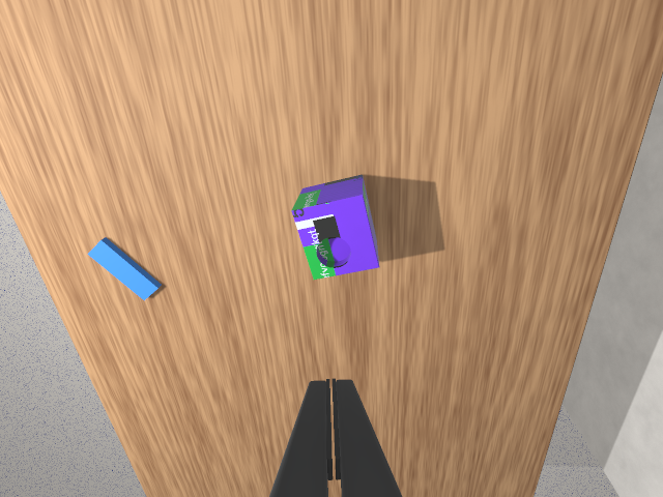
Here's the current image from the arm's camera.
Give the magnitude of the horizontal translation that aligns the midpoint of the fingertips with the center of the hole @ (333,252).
0.5 inches
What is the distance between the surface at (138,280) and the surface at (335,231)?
8.8 inches
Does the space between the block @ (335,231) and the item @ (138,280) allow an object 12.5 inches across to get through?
Nope
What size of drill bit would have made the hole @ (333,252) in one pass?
1.1 inches
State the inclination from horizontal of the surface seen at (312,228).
0 deg
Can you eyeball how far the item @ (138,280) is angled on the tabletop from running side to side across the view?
49 deg
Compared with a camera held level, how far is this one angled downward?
64 deg
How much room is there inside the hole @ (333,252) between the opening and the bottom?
0.4 inches
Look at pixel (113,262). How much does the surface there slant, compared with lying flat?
0 deg
